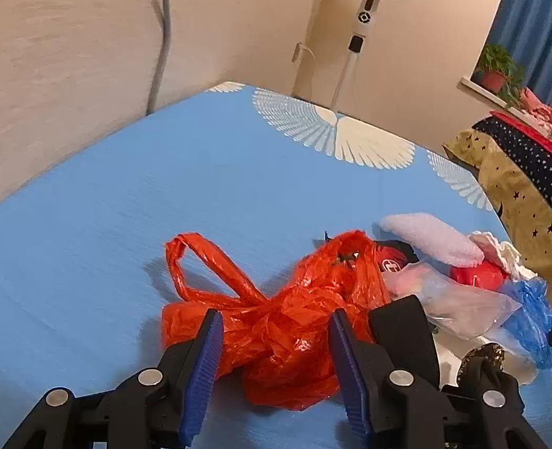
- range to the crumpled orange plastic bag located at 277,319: 5.2 inches.
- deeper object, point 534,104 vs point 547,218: Point 534,104.
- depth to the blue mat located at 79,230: 7.1 inches.
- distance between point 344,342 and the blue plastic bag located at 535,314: 7.8 inches.
